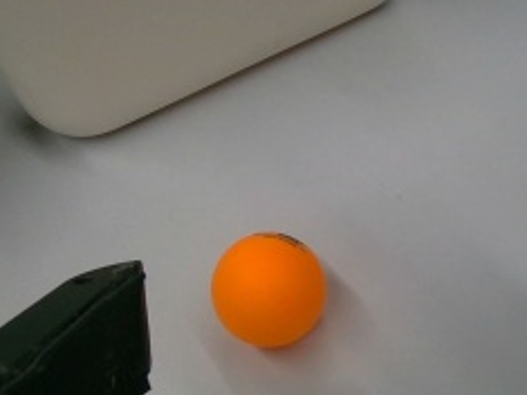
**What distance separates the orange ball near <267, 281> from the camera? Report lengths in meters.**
0.159 m

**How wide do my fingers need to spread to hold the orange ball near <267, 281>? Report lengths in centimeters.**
3.9 cm

